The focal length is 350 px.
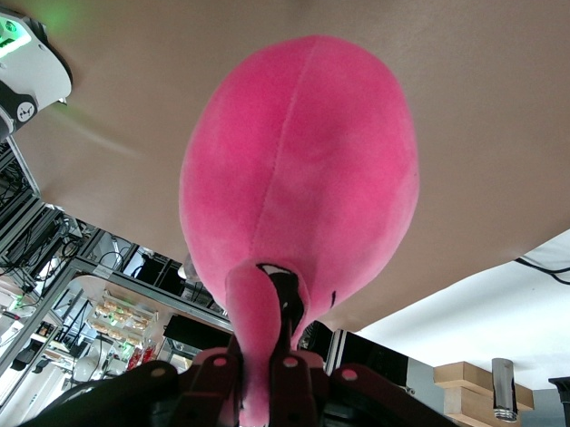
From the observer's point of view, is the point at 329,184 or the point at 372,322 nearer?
the point at 329,184

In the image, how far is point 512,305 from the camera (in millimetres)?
854

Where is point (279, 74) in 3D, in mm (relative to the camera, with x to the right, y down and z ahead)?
(-3, -74, 188)

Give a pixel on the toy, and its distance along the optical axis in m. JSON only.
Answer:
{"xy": [301, 179], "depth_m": 0.172}

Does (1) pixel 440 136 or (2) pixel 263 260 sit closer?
(2) pixel 263 260

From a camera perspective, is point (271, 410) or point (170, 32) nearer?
point (271, 410)

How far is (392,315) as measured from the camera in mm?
1084

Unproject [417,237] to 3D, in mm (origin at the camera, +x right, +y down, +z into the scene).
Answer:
(284, 53, 754)

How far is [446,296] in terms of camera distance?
35.81 inches

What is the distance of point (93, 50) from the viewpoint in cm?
60.6

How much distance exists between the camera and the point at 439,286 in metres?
0.877

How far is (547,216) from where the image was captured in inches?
23.85

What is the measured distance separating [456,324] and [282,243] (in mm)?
1032

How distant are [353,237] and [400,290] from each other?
2.726ft

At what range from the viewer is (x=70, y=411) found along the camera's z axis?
0.094 metres

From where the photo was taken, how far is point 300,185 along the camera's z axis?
6.78 inches

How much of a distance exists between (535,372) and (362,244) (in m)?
1.314

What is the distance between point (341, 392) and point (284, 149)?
0.111 meters
